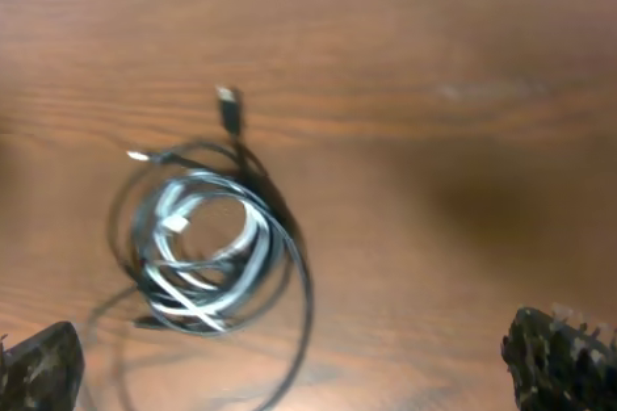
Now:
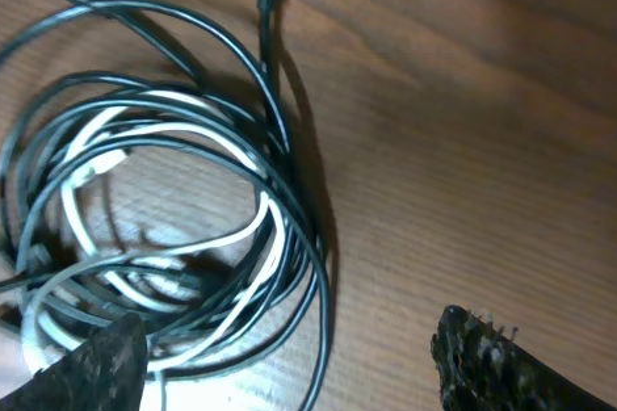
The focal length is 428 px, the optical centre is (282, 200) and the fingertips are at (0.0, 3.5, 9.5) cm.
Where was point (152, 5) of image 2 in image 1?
[184, 150]
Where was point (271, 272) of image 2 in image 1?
[265, 250]
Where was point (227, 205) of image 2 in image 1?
[237, 226]
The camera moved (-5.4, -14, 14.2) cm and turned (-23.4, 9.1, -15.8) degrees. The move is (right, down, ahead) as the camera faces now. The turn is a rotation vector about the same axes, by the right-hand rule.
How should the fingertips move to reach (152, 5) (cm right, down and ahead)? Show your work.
Match in image 1: (184, 150)
Lens distortion: small
With the camera's turn undone = (184, 150) rotated by (23.4, -9.1, 15.8) degrees = (135, -98)
Disparity in y = -98 - 5 = -103 px
Pixels from centre = -98 - 200 = -298 px
Depth = (focal length * move down - pixels from centre * move ahead) / disparity = (428 * (-14) - (-298) * 14.2) / (-103) = (-5992 - (-4231.6)) / (-103) = -1760.4 / (-103) = 17.1 cm
Right of the camera = (x - centre x) * depth / focal length = (152 - 282) * 17.1 / 428 = -5.2 cm
Down from the camera = (y - centre y) * depth / focal length = (5 - 200) * 17.1 / 428 = -7.8 cm
From the fingertips = (right, down, depth) - fingertips = (-5.2, -7.8, 17.1) - (0.0, 3.5, 9.5) = (-5.2, -11.3, 7.6) cm
Would closing now pinch that exact spot? no
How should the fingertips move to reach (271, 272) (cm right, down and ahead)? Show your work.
Match in image 1: (265, 250)
Lens distortion: small
With the camera's turn undone = (265, 250) rotated by (23.4, -9.1, 15.8) degrees = (205, 55)
Disparity in y = 55 - 272 = -217 px
Pixels from centre = 55 - 200 = -145 px
Depth = (focal length * move down - pixels from centre * move ahead) / disparity = (428 * (-14) - (-145) * 14.2) / (-217) = (-5992 - (-2059)) / (-217) = -3933 / (-217) = 18.1 cm
Right of the camera = (x - centre x) * depth / focal length = (271 - 282) * 18.1 / 428 = -0.5 cm
Down from the camera = (y - centre y) * depth / focal length = (272 - 200) * 18.1 / 428 = 3.0 cm
From the fingertips = (right, down, depth) - fingertips = (-0.5, 3.0, 18.1) - (0.0, 3.5, 9.5) = (-0.5, -0.5, 8.6) cm
Would closing now pinch that exact spot? no
